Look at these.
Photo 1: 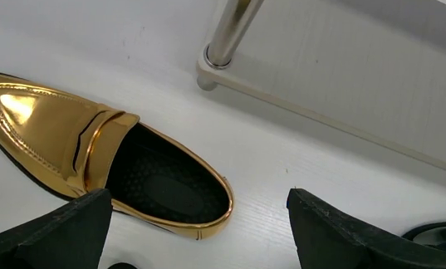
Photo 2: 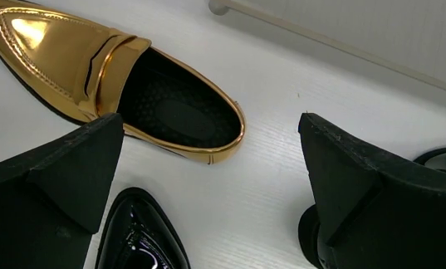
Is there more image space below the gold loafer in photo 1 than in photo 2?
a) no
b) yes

a)

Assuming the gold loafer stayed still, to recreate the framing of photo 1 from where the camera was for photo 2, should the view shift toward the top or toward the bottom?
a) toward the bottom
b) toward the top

b)

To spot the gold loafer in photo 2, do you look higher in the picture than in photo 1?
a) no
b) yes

b)

